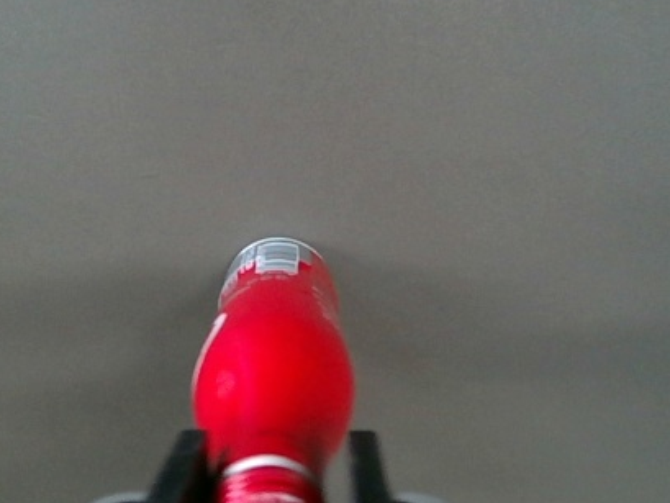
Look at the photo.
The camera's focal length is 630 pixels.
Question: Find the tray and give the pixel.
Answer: can't see any tray

